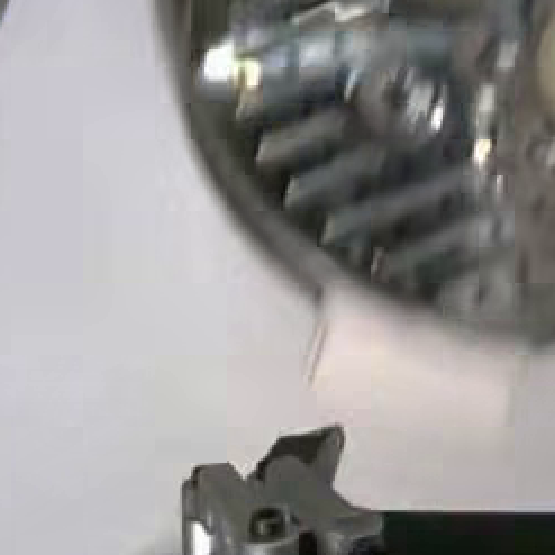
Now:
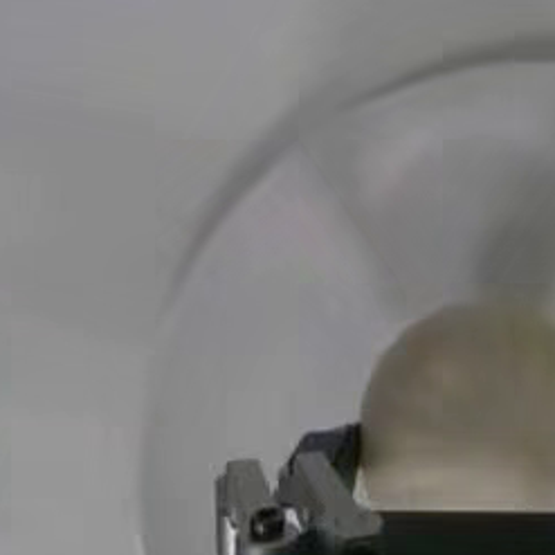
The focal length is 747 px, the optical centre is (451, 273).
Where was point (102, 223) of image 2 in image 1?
out of view
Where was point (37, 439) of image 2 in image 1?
out of view
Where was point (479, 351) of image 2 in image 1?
out of view
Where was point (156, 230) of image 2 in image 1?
out of view
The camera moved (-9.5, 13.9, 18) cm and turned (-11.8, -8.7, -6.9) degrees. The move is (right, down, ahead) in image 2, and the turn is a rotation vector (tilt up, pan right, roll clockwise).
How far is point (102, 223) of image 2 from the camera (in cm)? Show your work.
Match in image 1: out of view, so can't triangulate
Depth ≈ 29.6 cm
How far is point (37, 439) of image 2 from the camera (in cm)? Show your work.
Match in image 1: out of view, so can't triangulate
Depth ≈ 29.9 cm
